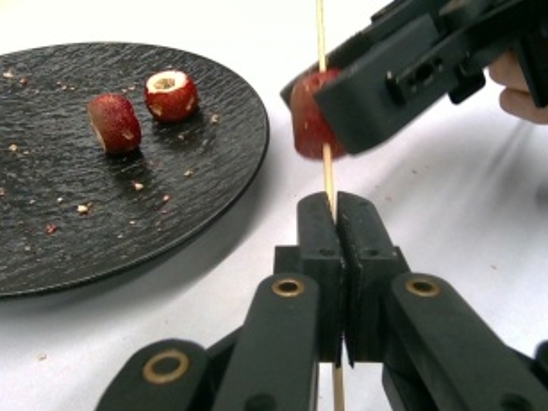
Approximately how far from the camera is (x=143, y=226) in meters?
0.17

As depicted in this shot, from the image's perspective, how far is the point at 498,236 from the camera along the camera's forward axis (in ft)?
0.64

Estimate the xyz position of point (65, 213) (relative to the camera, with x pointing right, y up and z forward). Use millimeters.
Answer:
(-96, -4, 182)

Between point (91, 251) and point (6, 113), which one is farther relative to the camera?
point (6, 113)

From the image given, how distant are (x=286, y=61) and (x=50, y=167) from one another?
0.20 meters

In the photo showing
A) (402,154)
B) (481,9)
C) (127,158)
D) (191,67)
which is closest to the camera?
(481,9)

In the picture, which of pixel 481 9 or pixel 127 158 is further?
pixel 127 158

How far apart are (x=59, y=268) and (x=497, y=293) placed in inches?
7.22

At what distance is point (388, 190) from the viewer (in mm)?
216

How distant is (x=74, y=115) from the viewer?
0.24 m

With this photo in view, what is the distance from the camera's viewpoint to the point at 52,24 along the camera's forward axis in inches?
13.98

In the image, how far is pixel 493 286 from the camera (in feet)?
0.57

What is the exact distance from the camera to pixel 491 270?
0.18m

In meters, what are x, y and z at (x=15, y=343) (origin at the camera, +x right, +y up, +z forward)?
(-0.097, -0.052, 0.149)

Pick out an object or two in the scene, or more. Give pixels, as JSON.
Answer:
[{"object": "skewer", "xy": [320, 36]}]

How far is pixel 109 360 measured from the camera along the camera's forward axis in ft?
0.48

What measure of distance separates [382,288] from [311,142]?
0.217ft
